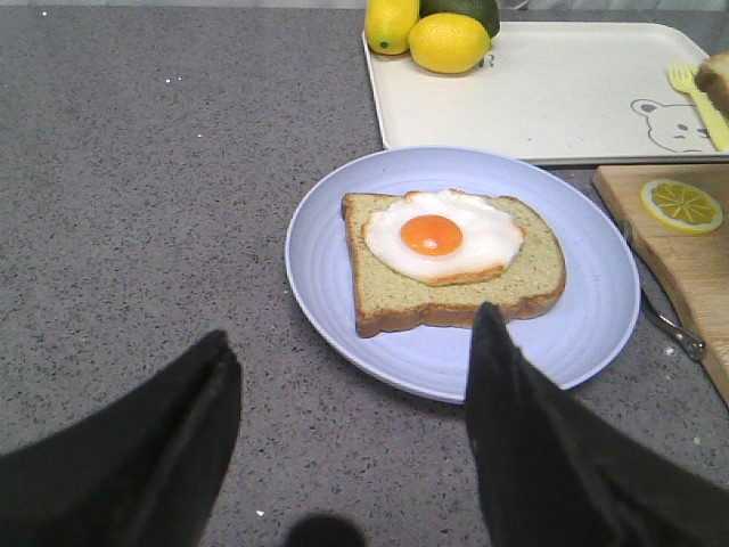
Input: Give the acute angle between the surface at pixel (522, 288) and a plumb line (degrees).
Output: 88 degrees
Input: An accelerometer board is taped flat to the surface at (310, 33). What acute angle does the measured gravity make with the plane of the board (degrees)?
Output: 90 degrees
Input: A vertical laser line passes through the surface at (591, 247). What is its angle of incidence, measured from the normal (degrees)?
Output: 39 degrees
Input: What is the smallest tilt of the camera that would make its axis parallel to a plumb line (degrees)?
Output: 43 degrees
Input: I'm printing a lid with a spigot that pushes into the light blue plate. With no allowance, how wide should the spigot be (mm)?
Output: 217mm
